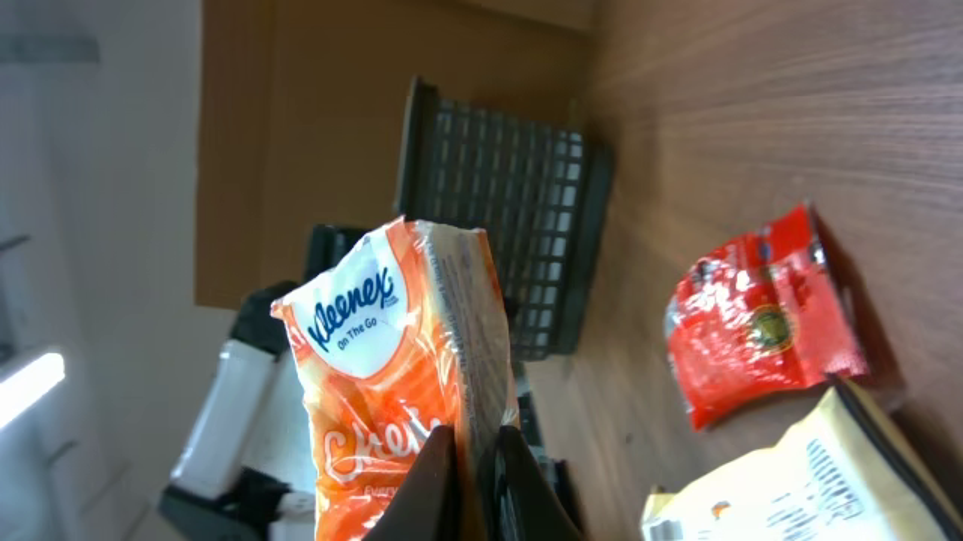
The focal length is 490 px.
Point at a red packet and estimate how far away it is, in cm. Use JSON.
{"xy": [760, 337], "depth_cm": 26.7}
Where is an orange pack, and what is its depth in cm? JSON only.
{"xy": [396, 322], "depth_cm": 10.9}
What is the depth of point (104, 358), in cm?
242.2
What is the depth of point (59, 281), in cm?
227.6
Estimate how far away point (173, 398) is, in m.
2.524
